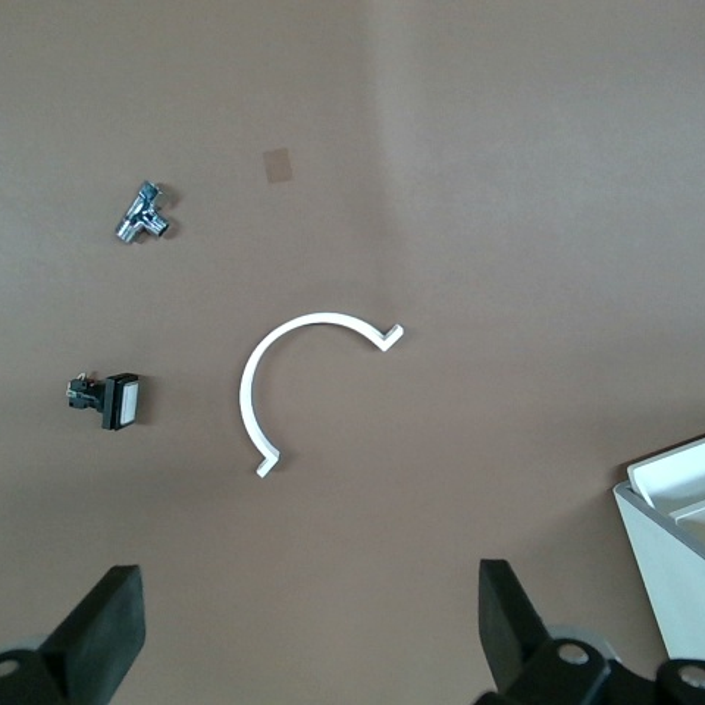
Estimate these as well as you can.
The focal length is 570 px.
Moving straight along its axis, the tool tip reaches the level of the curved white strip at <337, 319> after 39.0 centimeters.
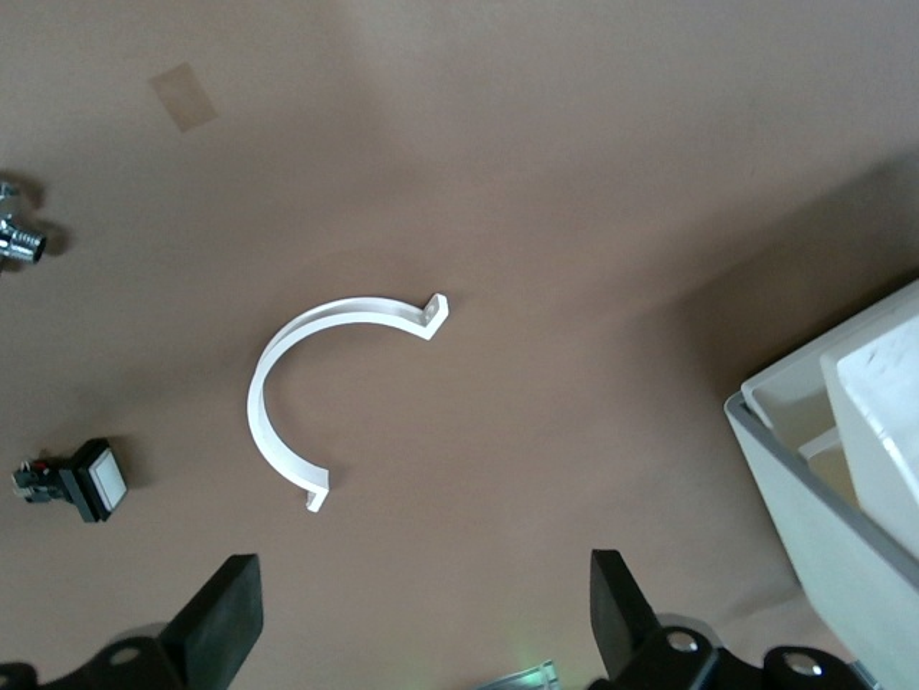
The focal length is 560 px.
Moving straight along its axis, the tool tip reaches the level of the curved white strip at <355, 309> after 22.0 centimeters.
